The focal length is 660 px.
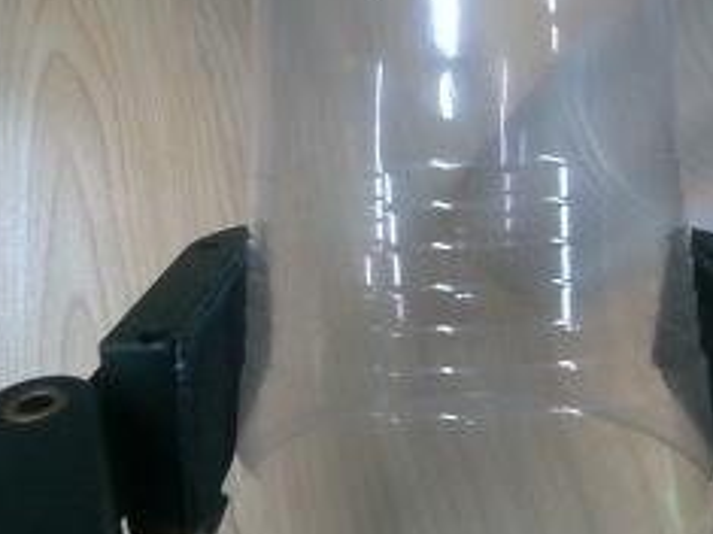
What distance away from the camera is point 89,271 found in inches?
8.60

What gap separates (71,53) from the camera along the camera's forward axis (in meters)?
0.235

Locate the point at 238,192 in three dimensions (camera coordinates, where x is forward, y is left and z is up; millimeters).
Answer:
(235, 41, 26)

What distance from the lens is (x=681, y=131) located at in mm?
145

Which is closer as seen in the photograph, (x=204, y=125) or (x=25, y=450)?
(x=25, y=450)

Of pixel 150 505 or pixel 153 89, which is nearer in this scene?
pixel 150 505

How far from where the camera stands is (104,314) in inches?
8.48

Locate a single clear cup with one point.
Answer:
(462, 183)

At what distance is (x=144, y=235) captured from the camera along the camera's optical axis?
0.225 meters

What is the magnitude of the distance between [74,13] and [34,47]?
1.9cm

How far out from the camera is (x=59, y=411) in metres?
0.069

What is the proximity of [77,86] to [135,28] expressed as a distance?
0.101 feet

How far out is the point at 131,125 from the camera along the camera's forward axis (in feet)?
0.765

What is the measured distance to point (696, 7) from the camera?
0.133 m

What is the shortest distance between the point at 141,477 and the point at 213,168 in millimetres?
175

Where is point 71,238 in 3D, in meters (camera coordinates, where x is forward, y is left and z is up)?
(0.220, 0.092, 0.010)

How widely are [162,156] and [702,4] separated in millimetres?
173
